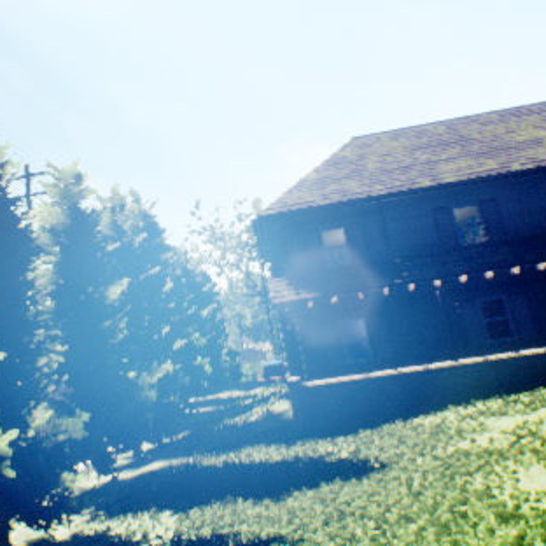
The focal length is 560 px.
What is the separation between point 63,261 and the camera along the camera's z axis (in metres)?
17.4

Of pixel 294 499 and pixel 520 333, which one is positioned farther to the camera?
pixel 520 333

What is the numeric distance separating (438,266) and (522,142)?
7500 mm

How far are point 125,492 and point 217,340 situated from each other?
99.0ft

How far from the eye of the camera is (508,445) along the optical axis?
10543 millimetres

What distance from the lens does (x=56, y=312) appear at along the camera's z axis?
17240mm

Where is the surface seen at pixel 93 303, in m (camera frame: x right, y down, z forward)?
(-6.21, 1.00, 18.87)

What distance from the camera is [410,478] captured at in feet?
32.2

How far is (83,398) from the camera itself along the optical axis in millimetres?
18033

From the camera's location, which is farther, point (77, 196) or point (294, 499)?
point (77, 196)

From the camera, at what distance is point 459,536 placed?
6980 mm

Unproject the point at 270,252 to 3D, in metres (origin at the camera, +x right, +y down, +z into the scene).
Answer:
(-0.22, -0.89, 22.20)

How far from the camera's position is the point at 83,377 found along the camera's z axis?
17.6 meters

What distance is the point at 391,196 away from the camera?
2200cm

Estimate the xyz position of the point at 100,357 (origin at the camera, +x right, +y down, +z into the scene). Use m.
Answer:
(-5.50, 2.61, 17.61)

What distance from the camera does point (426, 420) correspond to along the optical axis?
15.1 metres

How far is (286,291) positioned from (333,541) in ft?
44.4

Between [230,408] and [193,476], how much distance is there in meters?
11.4

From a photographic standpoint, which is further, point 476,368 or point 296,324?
point 296,324

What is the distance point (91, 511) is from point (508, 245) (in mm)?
16483

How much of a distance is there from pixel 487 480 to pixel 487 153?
58.8ft

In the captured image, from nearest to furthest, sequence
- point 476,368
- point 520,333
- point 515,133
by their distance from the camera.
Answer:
point 476,368 < point 520,333 < point 515,133

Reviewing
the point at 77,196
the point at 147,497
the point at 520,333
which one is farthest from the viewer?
the point at 520,333
